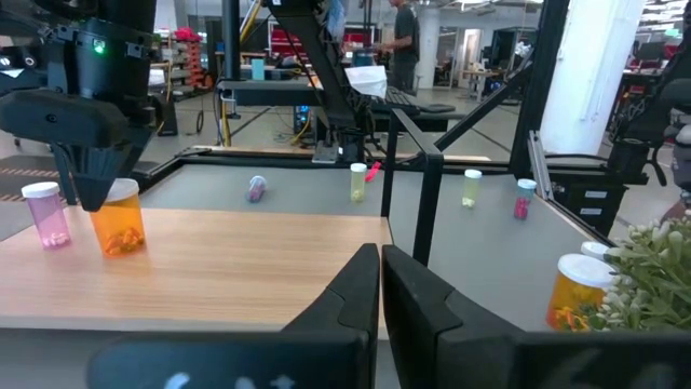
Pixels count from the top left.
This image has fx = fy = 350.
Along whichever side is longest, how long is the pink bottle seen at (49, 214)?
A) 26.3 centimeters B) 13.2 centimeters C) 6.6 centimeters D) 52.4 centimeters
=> C)
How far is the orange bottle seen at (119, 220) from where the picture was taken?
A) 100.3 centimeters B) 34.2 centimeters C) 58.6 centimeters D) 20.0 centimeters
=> B)
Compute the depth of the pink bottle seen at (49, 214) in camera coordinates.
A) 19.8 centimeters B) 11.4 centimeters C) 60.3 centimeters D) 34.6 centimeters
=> D)
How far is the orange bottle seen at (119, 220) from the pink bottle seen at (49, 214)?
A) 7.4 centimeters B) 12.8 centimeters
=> A)
